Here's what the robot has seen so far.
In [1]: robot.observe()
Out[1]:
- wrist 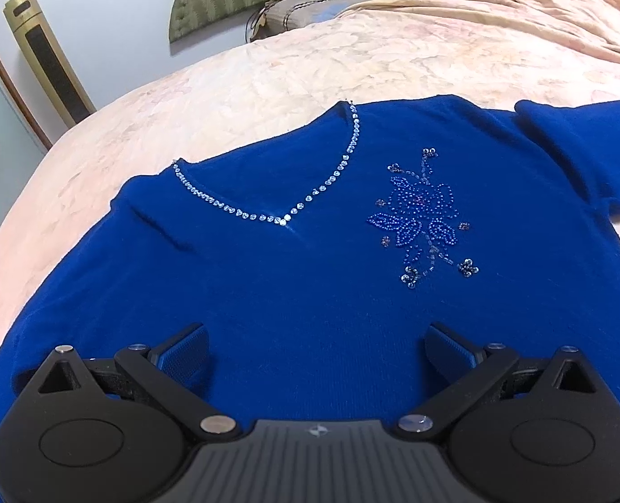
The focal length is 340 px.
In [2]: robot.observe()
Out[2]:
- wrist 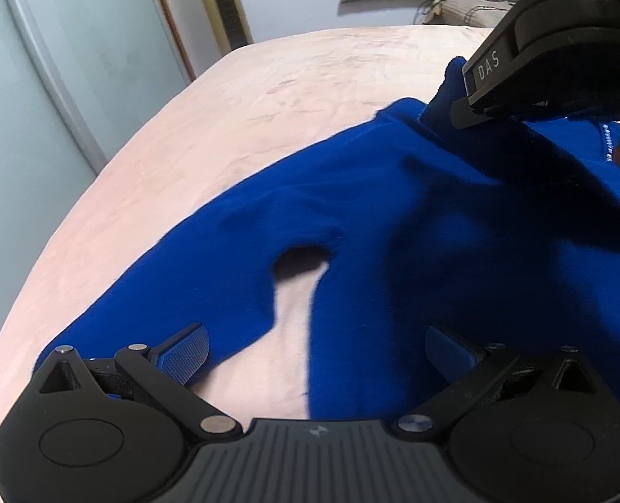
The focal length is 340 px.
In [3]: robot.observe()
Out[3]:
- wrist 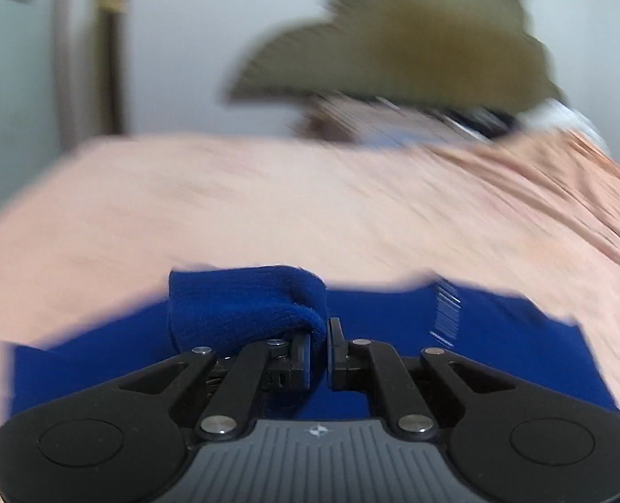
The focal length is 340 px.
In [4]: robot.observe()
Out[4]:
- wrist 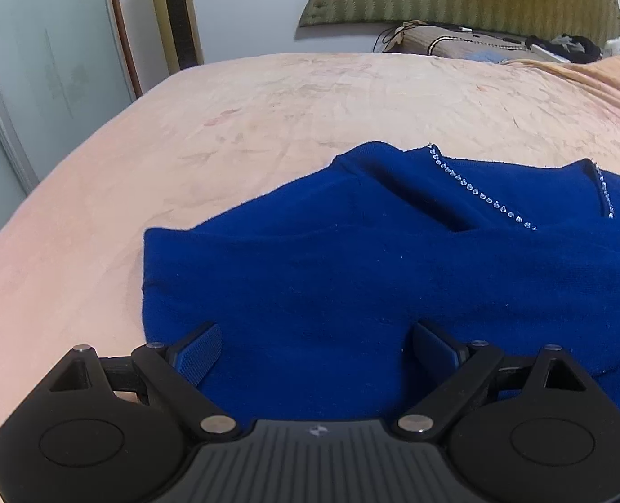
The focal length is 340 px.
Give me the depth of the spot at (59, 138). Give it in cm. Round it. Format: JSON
{"value_cm": 74}
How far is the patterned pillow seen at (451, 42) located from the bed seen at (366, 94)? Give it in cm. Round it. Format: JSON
{"value_cm": 72}
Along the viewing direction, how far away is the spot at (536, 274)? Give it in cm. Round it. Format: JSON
{"value_cm": 14}
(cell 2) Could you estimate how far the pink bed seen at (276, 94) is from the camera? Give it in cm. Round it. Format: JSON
{"value_cm": 44}
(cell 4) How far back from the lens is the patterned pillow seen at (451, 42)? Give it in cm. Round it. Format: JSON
{"value_cm": 82}
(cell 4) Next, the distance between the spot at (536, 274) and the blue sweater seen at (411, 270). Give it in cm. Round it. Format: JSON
{"value_cm": 7}
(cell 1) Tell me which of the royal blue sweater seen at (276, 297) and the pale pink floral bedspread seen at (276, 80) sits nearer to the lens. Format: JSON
{"value": "royal blue sweater"}
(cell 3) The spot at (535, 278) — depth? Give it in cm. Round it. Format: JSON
{"value_cm": 36}
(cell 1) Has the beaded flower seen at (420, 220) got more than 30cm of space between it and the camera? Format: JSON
{"value": false}
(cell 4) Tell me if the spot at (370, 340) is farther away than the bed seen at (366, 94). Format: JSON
{"value": false}
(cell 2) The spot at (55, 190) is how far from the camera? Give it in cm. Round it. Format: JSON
{"value_cm": 68}
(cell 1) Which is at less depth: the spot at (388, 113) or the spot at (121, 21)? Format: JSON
{"value": "spot at (388, 113)"}
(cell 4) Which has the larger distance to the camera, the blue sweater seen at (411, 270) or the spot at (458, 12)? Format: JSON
{"value": "spot at (458, 12)"}
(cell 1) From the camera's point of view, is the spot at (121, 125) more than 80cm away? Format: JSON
{"value": false}
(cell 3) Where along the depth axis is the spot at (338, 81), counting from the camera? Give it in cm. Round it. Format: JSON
{"value_cm": 129}
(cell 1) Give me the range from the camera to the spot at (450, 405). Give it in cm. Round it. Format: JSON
{"value_cm": 7}
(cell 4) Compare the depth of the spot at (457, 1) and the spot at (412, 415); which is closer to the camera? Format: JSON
{"value": "spot at (412, 415)"}
